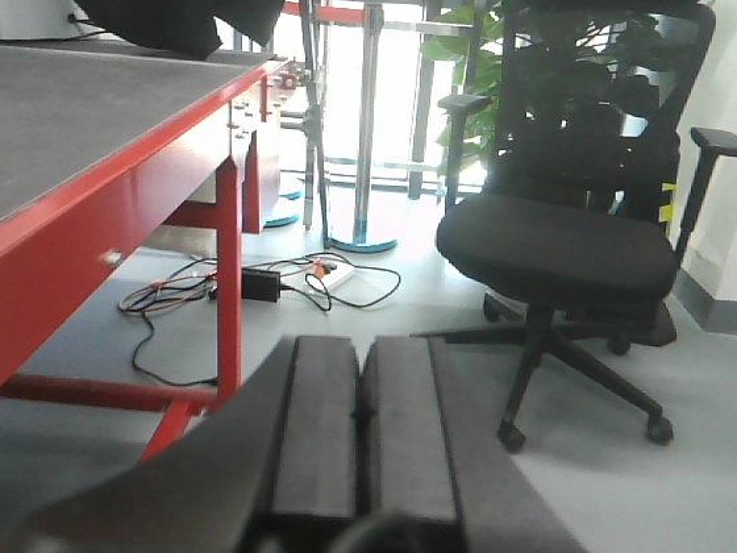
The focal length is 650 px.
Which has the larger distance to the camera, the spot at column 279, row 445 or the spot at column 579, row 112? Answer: the spot at column 579, row 112
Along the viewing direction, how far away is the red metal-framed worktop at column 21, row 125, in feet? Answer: roughly 2.5 ft
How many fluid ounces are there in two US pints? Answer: Two US pints are 32 US fluid ounces.
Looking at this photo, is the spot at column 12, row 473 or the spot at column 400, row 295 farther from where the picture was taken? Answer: the spot at column 400, row 295
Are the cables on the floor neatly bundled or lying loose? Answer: The cables are lying loose in untidy loops.
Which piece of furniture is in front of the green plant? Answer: A black office chair
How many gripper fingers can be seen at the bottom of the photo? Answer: There are two gripper fingers.
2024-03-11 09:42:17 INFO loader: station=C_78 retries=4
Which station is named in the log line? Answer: The station is C_78.
